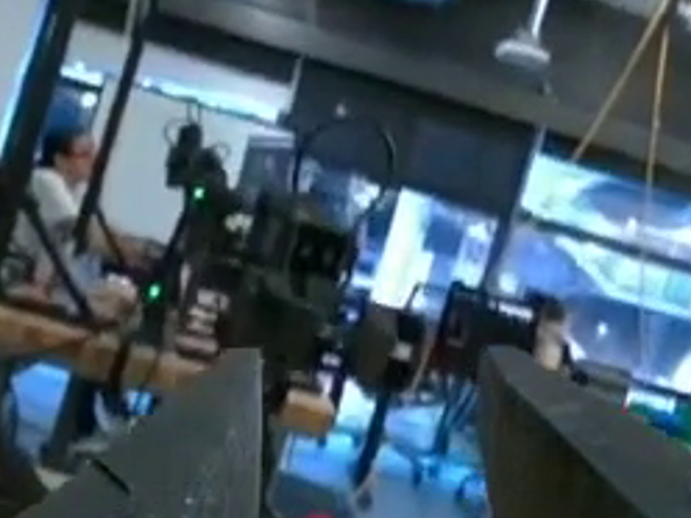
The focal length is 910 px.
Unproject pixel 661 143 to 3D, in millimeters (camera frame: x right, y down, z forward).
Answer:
(1667, -613, 4893)

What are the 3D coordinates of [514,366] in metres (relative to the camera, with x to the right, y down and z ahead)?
(0.018, 0.012, 0.100)

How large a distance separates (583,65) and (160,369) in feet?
12.062

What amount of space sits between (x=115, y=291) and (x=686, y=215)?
3.650 meters

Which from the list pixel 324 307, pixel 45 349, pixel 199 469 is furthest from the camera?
pixel 45 349

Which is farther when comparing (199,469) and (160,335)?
(160,335)

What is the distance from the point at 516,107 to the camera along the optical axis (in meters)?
4.822

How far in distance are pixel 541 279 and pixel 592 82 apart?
107.6cm

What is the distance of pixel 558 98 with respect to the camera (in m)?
4.844

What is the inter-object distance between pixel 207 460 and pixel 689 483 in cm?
3.9

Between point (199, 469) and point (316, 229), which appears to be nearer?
point (199, 469)

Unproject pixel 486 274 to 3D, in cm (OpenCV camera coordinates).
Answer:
(73.7, 7.9, 487.4)

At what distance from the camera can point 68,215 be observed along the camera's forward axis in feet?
9.228

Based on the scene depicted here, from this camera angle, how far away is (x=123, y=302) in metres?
2.103

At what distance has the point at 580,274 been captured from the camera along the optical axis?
491.1cm

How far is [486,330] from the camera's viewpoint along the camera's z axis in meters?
4.404

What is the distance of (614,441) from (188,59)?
15.756 feet

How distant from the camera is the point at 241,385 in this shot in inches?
3.70

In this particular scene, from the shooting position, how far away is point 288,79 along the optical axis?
474.3cm

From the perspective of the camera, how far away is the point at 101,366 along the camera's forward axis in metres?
1.773

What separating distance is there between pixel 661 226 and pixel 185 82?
2.630 meters

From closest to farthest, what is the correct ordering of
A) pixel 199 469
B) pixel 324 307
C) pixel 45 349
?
pixel 199 469, pixel 324 307, pixel 45 349

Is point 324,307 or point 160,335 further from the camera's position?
point 160,335
